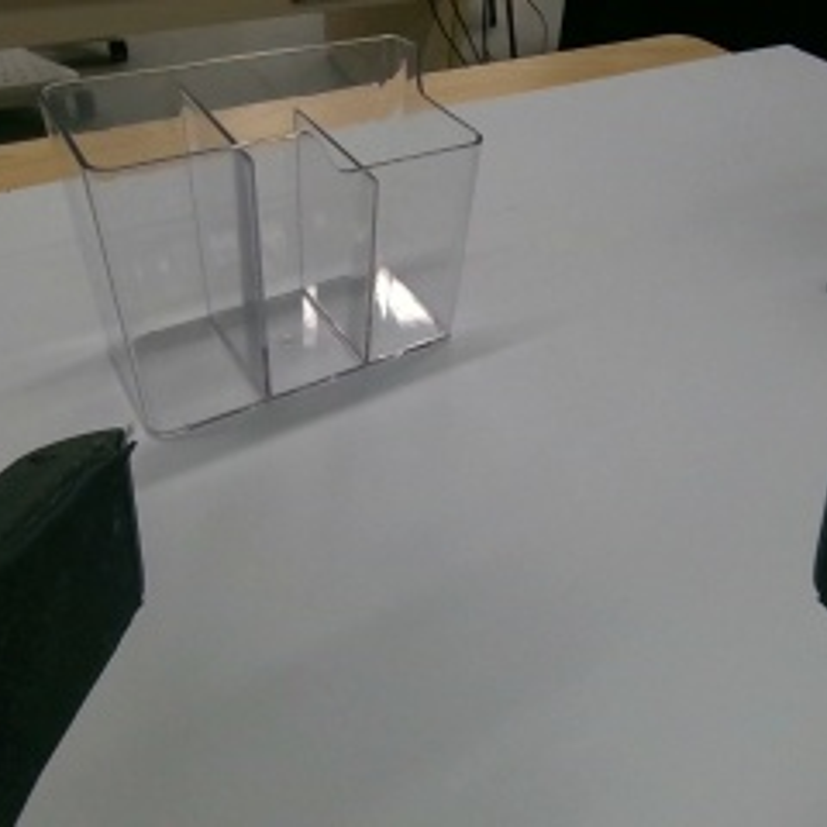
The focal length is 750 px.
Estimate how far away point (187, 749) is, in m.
0.187
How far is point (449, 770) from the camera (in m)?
0.187
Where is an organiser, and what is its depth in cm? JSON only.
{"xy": [270, 187], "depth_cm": 21.6}
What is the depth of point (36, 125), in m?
1.677
